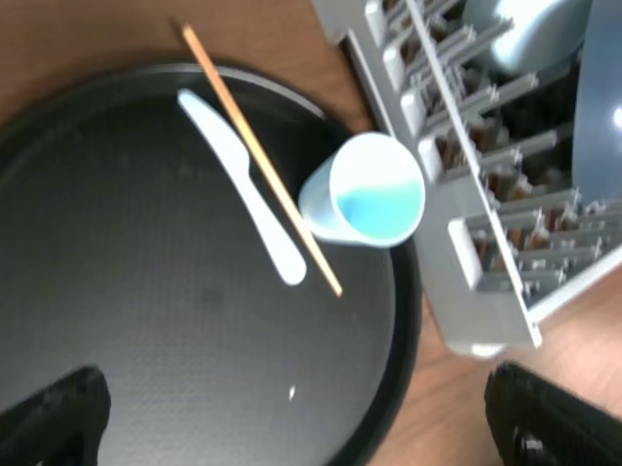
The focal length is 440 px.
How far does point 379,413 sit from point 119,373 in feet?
0.692

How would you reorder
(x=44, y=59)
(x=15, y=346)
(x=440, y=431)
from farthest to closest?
1. (x=440, y=431)
2. (x=44, y=59)
3. (x=15, y=346)

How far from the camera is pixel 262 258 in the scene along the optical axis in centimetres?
34.9

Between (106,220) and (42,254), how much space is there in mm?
46

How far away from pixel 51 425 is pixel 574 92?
1.518ft

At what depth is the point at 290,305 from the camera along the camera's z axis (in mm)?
354

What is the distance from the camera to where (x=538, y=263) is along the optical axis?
1.295 feet

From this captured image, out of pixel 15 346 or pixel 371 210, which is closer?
pixel 15 346

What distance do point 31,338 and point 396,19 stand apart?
349 millimetres

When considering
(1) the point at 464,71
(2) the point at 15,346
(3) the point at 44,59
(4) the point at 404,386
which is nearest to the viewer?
(2) the point at 15,346

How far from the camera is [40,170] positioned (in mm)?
289

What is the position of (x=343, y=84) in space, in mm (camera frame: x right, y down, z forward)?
(29, -137, 403)

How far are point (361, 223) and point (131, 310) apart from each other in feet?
0.611

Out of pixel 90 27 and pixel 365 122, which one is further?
pixel 365 122

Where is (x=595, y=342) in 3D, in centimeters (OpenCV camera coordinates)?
(33.0, 12.7, 50.9)

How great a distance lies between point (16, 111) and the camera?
0.951ft

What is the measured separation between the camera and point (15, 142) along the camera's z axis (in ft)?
0.903

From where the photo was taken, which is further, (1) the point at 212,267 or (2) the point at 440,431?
(2) the point at 440,431

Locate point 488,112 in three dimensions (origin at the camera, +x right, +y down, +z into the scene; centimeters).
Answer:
(18.4, -12.5, 45.4)

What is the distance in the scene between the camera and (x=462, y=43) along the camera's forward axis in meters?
0.354

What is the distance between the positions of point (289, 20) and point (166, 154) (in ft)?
0.557

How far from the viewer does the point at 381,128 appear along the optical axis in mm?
387

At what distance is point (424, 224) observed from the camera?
1.249 ft
